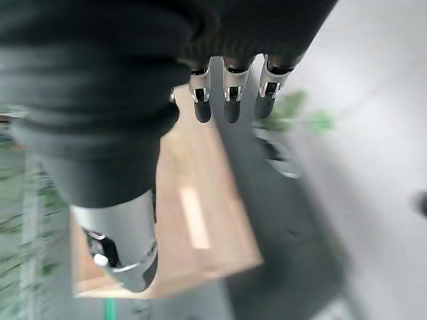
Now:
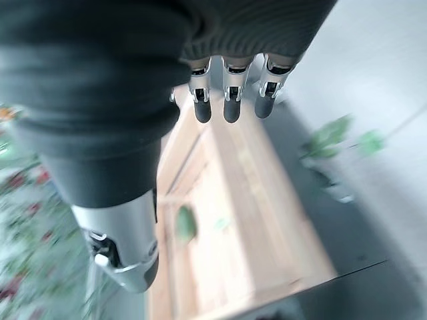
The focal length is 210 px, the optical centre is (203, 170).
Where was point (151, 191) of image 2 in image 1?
on the gripper
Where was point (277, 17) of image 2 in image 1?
on the gripper
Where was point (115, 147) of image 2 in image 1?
on the gripper
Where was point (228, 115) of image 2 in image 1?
on the gripper
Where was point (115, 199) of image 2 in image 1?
on the gripper
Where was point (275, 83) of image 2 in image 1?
on the gripper
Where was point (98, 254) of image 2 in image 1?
on the gripper
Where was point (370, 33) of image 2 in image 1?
out of view
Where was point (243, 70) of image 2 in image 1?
on the gripper
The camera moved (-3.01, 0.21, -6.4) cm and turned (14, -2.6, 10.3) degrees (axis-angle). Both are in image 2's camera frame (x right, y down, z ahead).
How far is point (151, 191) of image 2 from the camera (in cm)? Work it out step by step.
In image 1: it moves with the camera, so can't triangulate
Depth by eye ~ 8.6 cm
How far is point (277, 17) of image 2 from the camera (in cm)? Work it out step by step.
In image 1: it moves with the camera, so can't triangulate
Depth by eye ~ 6.9 cm
